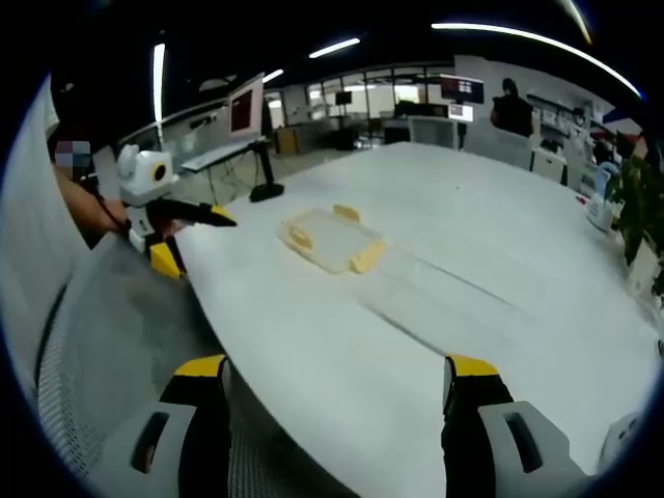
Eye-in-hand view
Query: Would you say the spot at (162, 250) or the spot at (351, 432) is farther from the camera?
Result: spot at (162, 250)
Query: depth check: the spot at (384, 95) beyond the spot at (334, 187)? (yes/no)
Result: Yes.
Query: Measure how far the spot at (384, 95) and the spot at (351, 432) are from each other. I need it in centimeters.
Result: 577.2
